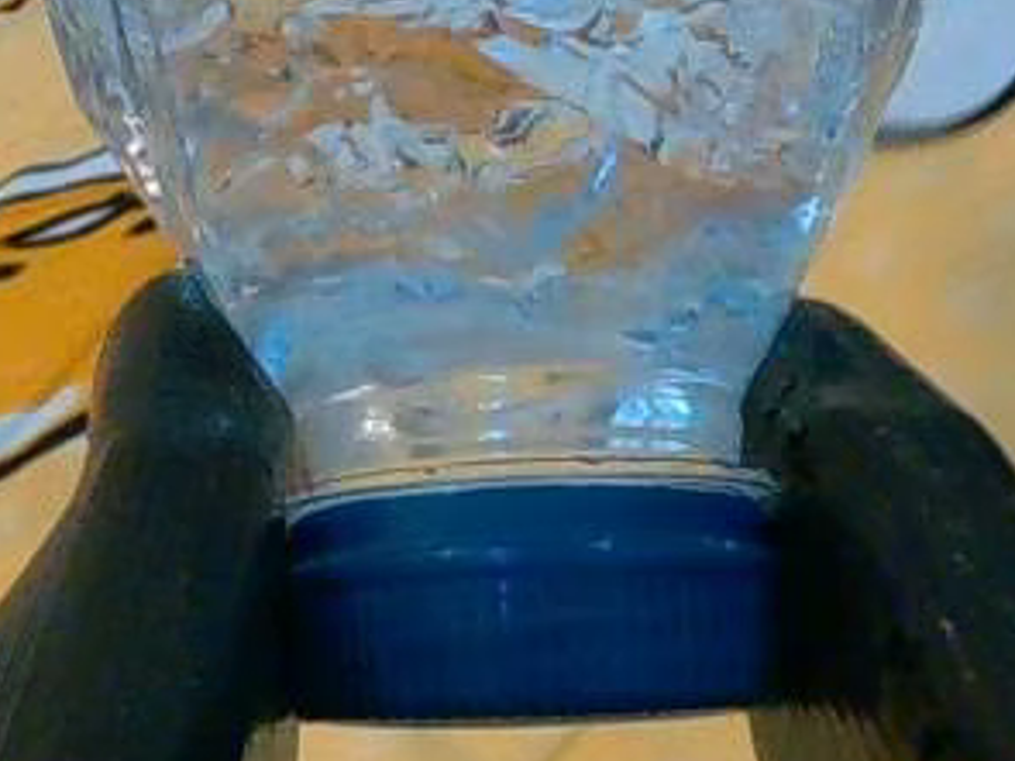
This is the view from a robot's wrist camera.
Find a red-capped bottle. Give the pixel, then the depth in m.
This photo doesn't show any red-capped bottle.

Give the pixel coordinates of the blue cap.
(x=531, y=597)

